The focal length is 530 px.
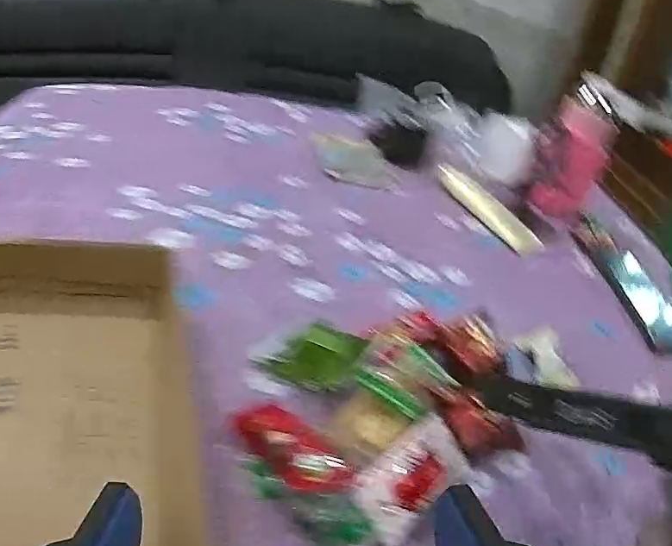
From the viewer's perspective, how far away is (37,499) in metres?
0.19

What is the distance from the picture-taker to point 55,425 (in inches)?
8.80

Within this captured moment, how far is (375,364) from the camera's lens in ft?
0.96

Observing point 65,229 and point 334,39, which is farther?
point 334,39

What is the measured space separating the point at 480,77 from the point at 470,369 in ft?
4.98

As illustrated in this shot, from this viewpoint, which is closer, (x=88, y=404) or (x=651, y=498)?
(x=88, y=404)

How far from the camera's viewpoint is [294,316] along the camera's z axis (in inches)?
13.70

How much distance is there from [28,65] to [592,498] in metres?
1.58

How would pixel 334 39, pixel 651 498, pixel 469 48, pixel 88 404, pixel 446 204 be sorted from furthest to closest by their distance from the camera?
1. pixel 469 48
2. pixel 334 39
3. pixel 446 204
4. pixel 651 498
5. pixel 88 404

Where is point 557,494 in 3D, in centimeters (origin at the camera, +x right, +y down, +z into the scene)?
(13.4, 12.5, 27.3)

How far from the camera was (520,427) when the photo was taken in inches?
12.36

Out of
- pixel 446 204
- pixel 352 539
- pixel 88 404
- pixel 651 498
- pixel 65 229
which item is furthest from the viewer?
pixel 446 204

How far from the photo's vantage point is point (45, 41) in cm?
123.2

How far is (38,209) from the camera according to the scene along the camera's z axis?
377mm

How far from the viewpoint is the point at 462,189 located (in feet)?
1.90

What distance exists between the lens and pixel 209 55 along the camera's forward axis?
1369 millimetres

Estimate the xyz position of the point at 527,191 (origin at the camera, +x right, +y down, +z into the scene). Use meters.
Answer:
(0.231, -0.104, 0.609)

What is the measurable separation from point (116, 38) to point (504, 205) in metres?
1.19

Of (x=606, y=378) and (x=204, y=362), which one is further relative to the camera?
(x=606, y=378)

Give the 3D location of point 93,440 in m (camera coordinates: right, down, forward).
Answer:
(-0.116, 0.078, 0.225)

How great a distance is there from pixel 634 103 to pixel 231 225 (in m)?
1.33

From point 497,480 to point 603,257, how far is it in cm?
37.2

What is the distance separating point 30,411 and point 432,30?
1.67 m
